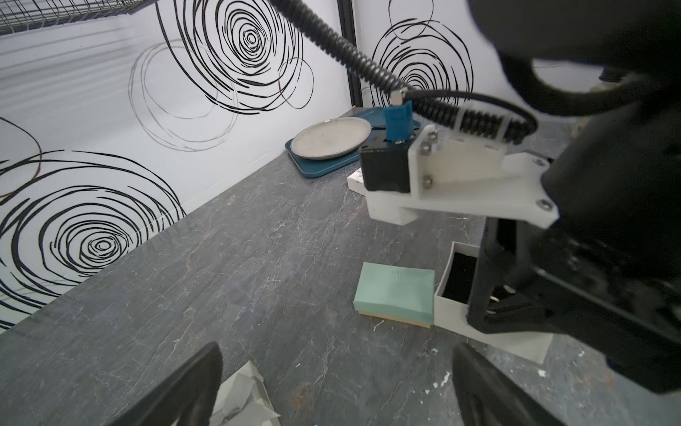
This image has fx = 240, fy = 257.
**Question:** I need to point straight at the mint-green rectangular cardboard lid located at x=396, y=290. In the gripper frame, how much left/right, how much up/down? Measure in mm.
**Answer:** 61 to the right, 93 down

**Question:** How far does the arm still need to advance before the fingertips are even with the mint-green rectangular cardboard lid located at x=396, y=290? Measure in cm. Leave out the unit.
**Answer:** 12.8

